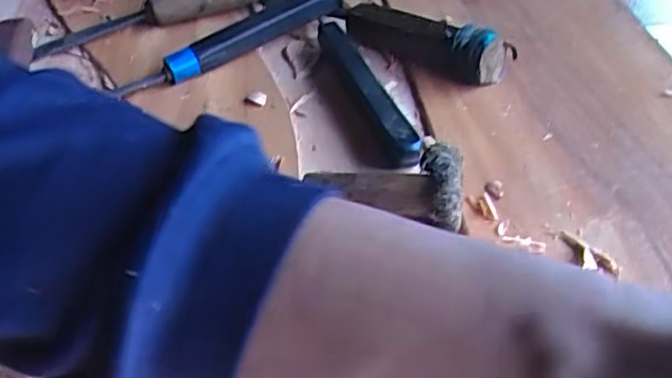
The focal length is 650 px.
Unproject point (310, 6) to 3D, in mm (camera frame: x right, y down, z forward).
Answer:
(-19, -137, 491)

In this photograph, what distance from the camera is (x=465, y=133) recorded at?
418 mm

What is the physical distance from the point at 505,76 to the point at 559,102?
42mm

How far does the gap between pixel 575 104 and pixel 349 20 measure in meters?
0.18

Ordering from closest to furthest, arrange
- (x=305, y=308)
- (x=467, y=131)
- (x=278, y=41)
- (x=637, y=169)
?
(x=305, y=308)
(x=637, y=169)
(x=467, y=131)
(x=278, y=41)

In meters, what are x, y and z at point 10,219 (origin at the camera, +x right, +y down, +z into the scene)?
(-0.093, 0.009, 0.187)

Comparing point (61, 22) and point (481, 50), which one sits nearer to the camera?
point (481, 50)

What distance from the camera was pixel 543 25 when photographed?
1.584 ft

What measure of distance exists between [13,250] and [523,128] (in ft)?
1.02

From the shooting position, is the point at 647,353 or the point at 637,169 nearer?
the point at 647,353

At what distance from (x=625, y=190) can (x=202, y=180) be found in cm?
27.0

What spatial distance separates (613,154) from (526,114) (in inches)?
2.41

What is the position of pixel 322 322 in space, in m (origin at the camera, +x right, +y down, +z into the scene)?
(-0.003, 0.033, 0.164)

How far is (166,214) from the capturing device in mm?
172

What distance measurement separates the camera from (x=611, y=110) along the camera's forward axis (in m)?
0.41

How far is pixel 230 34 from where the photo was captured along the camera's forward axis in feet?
1.52

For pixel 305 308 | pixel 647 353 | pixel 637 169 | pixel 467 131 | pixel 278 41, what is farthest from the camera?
pixel 278 41

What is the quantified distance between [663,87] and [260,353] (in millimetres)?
357

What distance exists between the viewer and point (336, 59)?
44.2cm

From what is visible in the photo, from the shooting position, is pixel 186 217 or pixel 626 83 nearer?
pixel 186 217

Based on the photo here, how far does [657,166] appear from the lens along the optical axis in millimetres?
374

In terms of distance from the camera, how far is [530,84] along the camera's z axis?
435mm

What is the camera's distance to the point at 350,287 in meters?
0.16
